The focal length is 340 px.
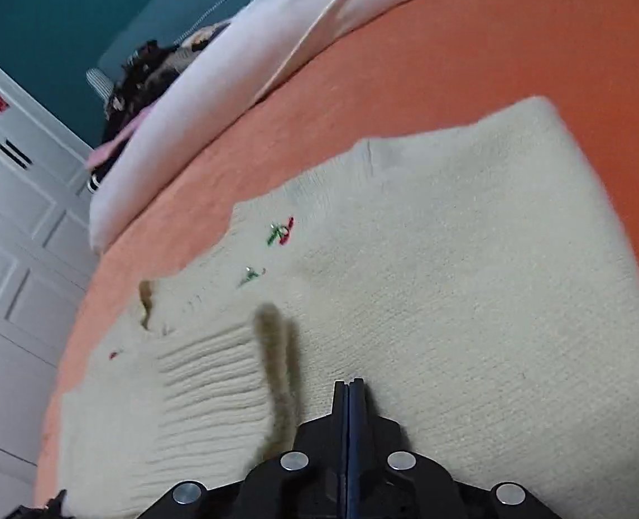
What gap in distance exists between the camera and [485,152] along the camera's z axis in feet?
0.406

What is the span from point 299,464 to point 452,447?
41mm

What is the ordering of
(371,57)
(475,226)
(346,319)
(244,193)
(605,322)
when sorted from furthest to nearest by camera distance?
(371,57)
(244,193)
(346,319)
(475,226)
(605,322)

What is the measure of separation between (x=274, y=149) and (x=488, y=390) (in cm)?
32.5

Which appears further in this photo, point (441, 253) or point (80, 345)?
point (80, 345)

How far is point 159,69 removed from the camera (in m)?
0.863

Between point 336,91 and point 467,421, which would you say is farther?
point 336,91

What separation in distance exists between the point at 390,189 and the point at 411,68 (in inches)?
7.98

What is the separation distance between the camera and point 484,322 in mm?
89

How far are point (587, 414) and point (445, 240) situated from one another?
0.073m

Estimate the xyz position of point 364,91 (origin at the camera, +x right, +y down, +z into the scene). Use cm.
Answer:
(3.9, -16.3, 30.5)

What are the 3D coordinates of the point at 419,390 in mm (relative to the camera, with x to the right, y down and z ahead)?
(29, 38, 92)

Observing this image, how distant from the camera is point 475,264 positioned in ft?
0.329

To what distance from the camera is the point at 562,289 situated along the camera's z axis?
0.077 metres

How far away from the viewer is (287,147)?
1.071 ft

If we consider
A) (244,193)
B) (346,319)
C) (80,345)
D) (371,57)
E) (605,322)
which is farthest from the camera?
(80,345)

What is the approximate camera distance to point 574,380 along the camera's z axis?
0.064 metres

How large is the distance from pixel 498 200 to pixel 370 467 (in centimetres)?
9.3

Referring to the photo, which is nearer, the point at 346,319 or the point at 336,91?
the point at 346,319

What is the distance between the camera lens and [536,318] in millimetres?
79

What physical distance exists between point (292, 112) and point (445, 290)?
1.197 feet

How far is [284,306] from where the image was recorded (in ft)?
0.514

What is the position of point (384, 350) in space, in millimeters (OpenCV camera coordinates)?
(21, 29, 108)
